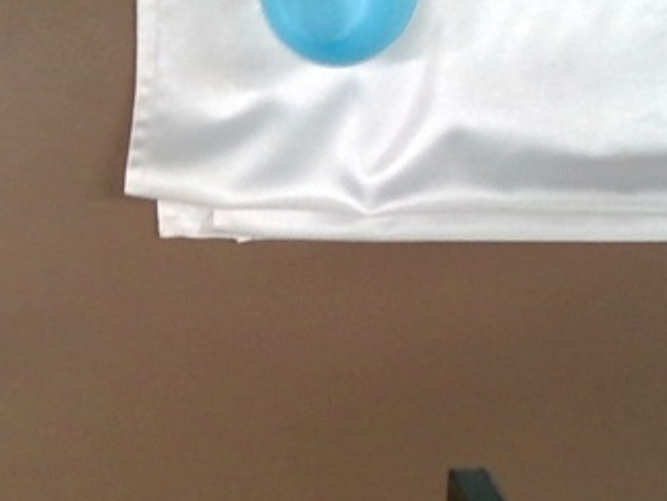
In this image, the depth of the point at (11, 56) is roughly 17.1 in.
In this image, the depth of the point at (73, 181) is roughly 17.9 in.
In this image, the depth of the point at (498, 247) is roughly 19.2 in.
In this image, the depth of the point at (305, 3) is roughly 17.3 in.
In this image, the depth of the point at (19, 75) is roughly 17.2 in.
In this image, the depth of the point at (212, 284) is roughly 18.7 in.
Measured in 3D, the distance from the point at (11, 56) to the point at (498, 247) is 12.0 in.
